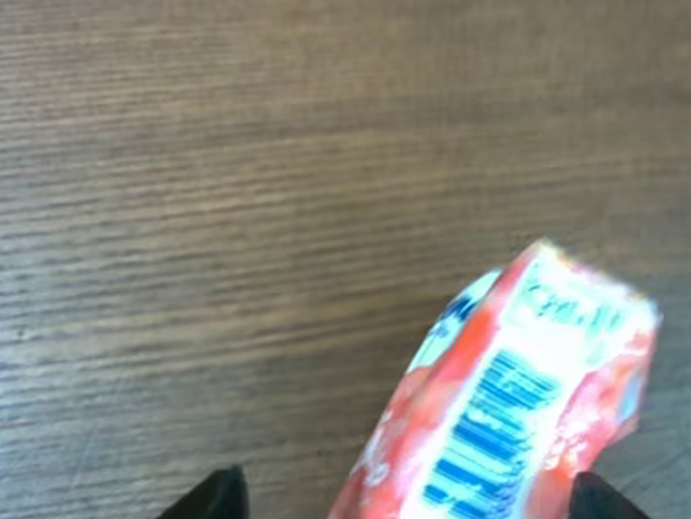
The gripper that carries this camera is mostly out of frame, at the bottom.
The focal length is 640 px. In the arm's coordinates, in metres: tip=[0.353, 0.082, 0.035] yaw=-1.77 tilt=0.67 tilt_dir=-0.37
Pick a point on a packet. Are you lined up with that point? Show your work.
Packet: at (515, 400)
Where the gripper would land if lowered straight down: (404, 501)
Error right in the picture ≈ 0.015 m
Error up in the picture ≈ 0.014 m
Picture right, in the arm's axes = (cos(yaw), sin(yaw)) = (cos(-1.77), sin(-1.77)) = (-0.198, -0.980)
Picture up, in the arm's axes = (-sin(yaw), cos(yaw)) = (0.980, -0.198)
Move = error right × picture right + error up × picture up = 0.015 × (-0.198, -0.980) + 0.014 × (0.980, -0.198) = (0.011, -0.017) m
Target = tip + move = (0.353, 0.082) + (0.011, -0.017) = (0.364, 0.065) m
Length of the move = √(0.011² + (-0.017)²) = 0.02025 m
Lined up (within 0.02 m)? 0.02025 ≥ 0.02, so no
